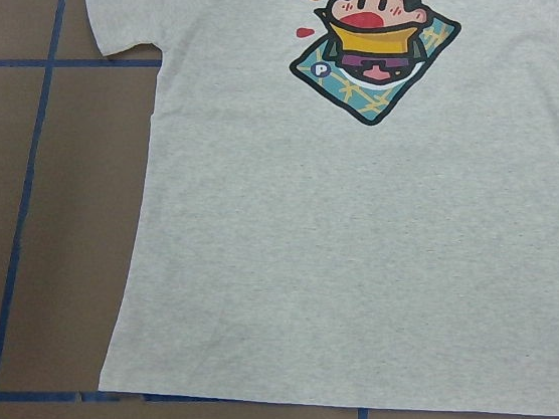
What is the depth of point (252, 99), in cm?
87.4
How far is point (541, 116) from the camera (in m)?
0.873
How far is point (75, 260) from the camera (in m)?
0.802
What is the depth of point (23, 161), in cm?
85.1
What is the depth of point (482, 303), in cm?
78.9
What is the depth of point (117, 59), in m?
0.897
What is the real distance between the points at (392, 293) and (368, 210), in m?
0.101
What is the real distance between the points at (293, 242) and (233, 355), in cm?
13.9
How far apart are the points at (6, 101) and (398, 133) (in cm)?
49.0
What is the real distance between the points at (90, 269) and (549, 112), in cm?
57.3
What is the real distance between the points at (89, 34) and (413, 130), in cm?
43.4
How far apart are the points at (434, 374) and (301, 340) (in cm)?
15.1
